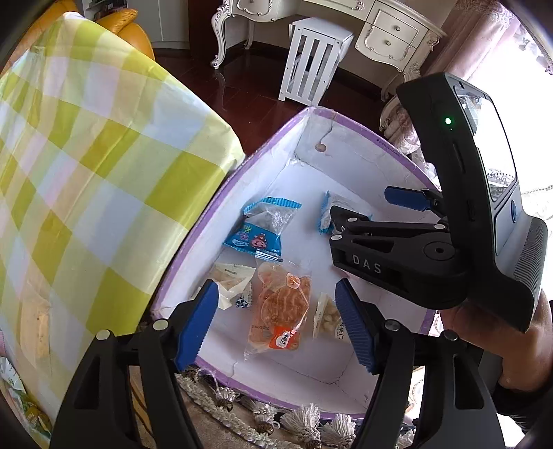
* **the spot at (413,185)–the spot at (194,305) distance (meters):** 0.311
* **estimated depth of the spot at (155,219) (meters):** 0.139
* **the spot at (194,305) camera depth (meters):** 0.088
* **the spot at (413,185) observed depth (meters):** 0.261
